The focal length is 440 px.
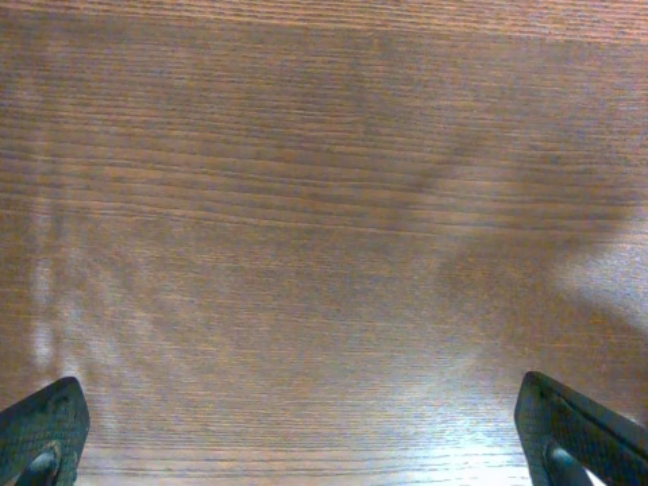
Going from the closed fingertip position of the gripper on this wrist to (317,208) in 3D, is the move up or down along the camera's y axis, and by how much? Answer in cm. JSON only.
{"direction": "up", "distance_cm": 5.3}

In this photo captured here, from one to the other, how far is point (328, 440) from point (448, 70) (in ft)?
0.732

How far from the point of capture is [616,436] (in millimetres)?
69

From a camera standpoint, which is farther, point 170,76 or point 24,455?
point 170,76

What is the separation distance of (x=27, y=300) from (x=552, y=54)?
319 mm

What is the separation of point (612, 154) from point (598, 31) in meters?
0.064

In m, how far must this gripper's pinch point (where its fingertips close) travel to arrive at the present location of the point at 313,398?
0.177

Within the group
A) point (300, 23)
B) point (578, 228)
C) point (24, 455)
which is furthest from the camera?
point (578, 228)

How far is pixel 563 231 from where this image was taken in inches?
9.81

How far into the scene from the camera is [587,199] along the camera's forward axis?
246 millimetres

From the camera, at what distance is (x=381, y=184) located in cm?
24.1

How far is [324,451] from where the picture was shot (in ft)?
0.881

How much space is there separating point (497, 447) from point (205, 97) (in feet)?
0.878

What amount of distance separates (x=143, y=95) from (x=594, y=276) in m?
0.269

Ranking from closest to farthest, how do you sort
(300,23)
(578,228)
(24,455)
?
(24,455) < (300,23) < (578,228)

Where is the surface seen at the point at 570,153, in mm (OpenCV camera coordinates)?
(133, -49, 241)

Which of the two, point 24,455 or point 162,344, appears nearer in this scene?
point 24,455

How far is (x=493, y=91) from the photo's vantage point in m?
0.234

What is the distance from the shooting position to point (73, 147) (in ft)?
0.758

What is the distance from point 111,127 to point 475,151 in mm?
197

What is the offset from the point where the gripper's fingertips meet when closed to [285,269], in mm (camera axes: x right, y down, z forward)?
(-17, -19, 152)

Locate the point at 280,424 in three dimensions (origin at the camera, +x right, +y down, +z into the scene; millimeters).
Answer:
(-27, 110, 264)

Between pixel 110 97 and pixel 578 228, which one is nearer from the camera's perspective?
pixel 110 97

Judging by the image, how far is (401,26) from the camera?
227mm

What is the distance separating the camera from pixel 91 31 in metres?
0.221

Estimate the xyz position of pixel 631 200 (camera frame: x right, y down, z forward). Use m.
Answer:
(0.169, -0.023, 0.247)

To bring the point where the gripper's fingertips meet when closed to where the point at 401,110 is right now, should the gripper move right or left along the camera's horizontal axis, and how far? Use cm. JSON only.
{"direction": "right", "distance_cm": 4.6}
